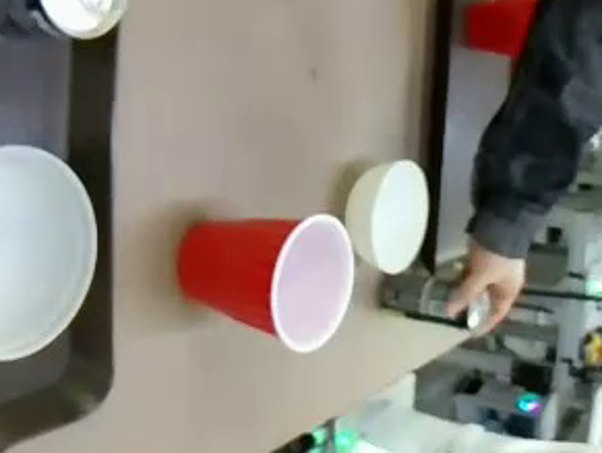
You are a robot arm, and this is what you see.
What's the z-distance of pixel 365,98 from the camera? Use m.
It's roughly 0.751 m from the lens.
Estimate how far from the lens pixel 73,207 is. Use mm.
It's about 417 mm away.
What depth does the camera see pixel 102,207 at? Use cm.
It's 46.5 cm away.
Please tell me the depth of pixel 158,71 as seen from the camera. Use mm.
It's 518 mm away.
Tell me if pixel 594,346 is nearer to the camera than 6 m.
Yes
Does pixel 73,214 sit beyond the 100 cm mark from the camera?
No
